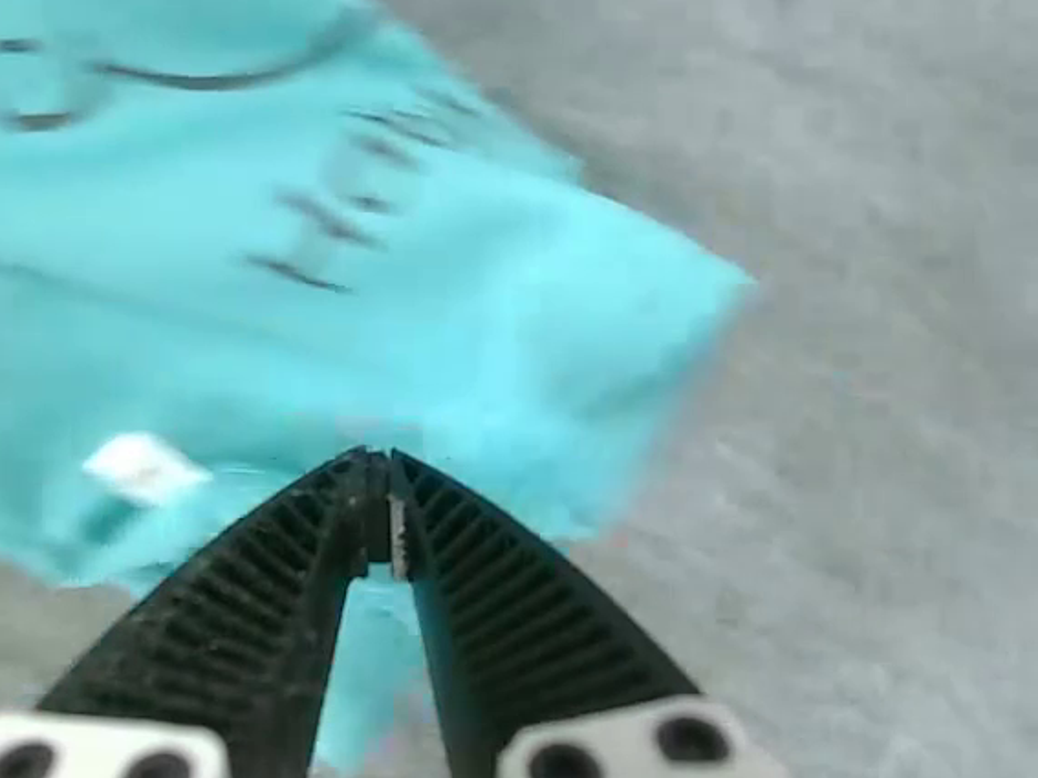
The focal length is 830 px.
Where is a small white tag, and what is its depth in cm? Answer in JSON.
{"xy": [141, 467], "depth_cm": 19.7}
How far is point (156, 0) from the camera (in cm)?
17.5
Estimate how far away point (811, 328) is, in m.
0.215
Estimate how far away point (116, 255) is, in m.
0.187
